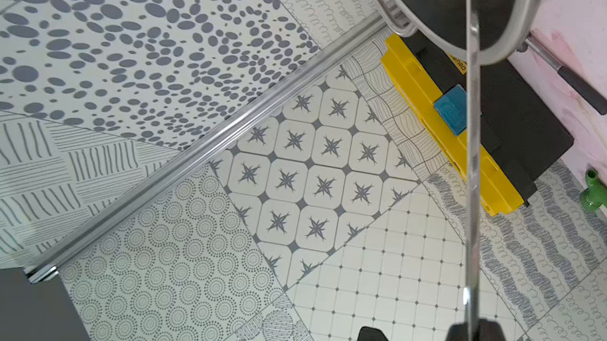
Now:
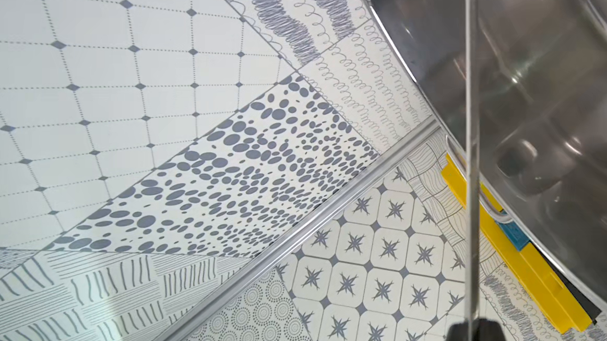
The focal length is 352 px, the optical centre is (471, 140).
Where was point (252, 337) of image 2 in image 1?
[186, 230]
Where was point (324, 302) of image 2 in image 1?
[263, 197]
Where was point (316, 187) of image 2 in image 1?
[246, 75]
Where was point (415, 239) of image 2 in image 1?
[359, 137]
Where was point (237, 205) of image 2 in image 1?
[147, 77]
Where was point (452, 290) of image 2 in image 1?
[396, 187]
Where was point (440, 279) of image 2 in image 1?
[384, 176]
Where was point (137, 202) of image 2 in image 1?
[5, 43]
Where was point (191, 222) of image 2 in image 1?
[90, 88]
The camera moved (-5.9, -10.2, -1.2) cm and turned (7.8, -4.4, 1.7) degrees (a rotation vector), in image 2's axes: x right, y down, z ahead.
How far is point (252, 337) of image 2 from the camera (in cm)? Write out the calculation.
Same point in image 1: (186, 230)
Lens distortion: small, but non-square pixels can throw off triangulation
Depth ≈ 74.8 cm
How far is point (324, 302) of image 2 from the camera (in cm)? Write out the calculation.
Same point in image 1: (263, 197)
Lens distortion: small, but non-square pixels can throw off triangulation
Depth ≈ 76.3 cm
